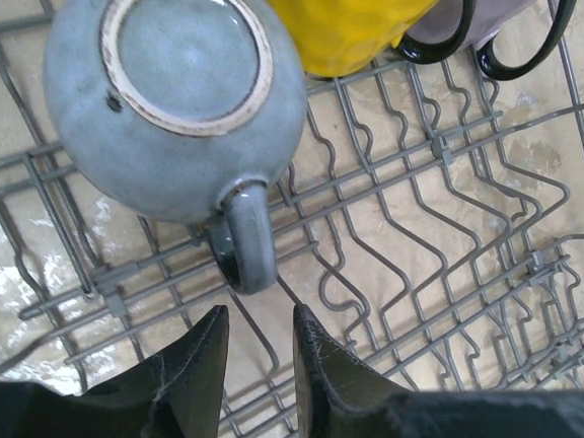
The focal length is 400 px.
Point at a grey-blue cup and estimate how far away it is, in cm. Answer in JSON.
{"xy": [177, 96], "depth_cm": 12.3}
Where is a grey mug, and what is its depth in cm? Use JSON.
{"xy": [441, 20], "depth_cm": 22.6}
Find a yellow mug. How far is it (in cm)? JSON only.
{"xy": [340, 34], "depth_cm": 19.2}
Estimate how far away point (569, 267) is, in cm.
32.9
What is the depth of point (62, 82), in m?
0.122
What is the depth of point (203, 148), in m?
0.127
